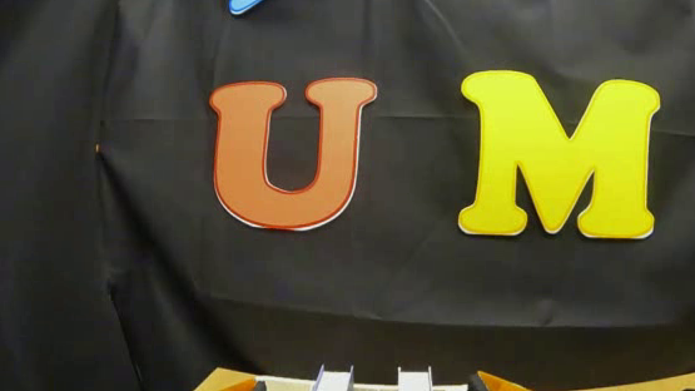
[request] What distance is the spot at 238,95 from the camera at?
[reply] 642 mm.
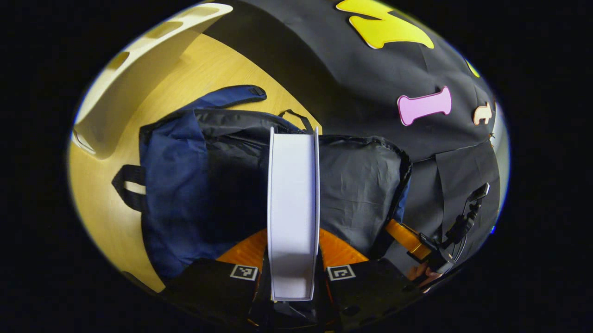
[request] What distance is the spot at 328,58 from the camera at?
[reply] 296 mm.
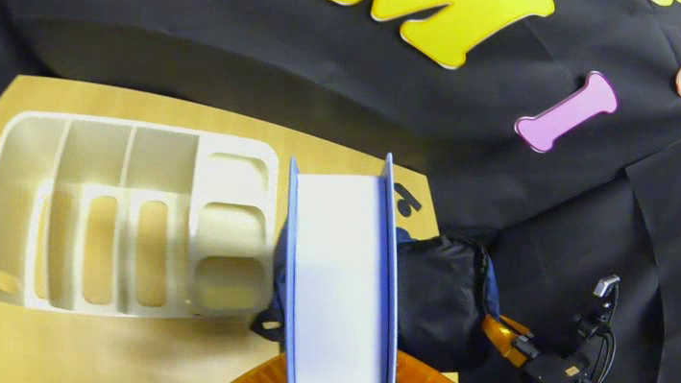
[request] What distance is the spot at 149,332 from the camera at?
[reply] 328 mm.
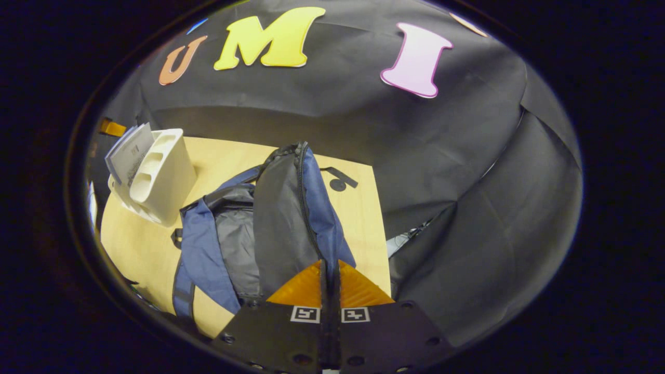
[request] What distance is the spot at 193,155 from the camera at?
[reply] 503 mm.
